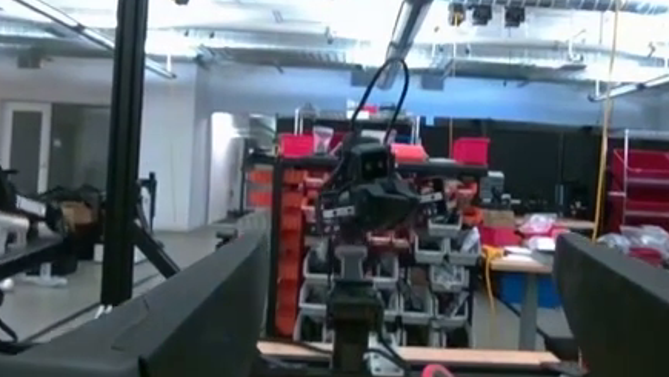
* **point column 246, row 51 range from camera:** 5.037 m
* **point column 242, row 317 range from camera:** 0.090 m
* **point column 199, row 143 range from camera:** 5.224 m
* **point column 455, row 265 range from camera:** 2.259 m
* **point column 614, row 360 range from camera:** 0.083 m
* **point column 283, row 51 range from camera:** 5.001 m
